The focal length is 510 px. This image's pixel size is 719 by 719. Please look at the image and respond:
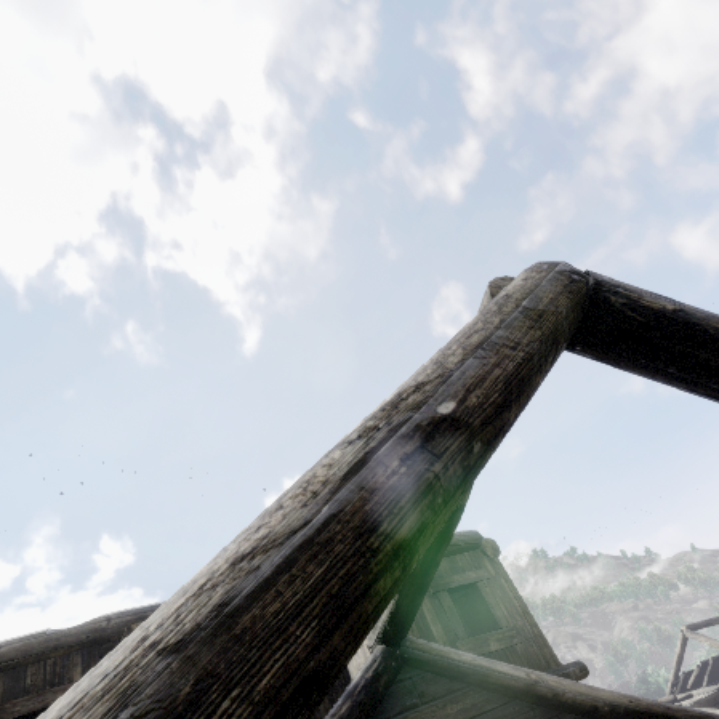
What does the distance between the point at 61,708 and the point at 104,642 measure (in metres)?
7.82

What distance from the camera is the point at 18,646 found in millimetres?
6725

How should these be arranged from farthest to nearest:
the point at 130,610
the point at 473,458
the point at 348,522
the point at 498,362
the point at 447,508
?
the point at 130,610, the point at 498,362, the point at 473,458, the point at 447,508, the point at 348,522

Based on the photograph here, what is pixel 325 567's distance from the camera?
1.14 m

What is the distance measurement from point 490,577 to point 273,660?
9.73 meters

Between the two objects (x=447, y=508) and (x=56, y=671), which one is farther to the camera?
(x=56, y=671)

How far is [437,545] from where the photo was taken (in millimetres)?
4432

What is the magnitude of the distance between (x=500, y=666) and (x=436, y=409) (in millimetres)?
5485

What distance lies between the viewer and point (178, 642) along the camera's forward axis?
95cm

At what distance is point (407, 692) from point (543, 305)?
16.3 feet

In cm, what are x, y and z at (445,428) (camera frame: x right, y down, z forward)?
(27, 23, 160)

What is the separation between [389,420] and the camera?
5.27ft

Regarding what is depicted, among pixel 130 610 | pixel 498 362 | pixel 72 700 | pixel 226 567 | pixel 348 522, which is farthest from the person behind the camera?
pixel 130 610

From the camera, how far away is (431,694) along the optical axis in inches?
212

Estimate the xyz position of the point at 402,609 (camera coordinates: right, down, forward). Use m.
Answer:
(0.46, 2.68, 5.18)

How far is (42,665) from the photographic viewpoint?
6.69 metres

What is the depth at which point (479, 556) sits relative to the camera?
9.98m

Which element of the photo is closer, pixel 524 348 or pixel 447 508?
pixel 447 508

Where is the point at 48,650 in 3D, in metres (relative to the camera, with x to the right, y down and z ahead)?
(-4.36, 4.12, 6.78)

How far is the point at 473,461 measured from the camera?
1673 mm

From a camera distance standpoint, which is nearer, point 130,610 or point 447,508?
point 447,508

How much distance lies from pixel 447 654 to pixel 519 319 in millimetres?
5032

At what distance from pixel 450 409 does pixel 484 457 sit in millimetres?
239
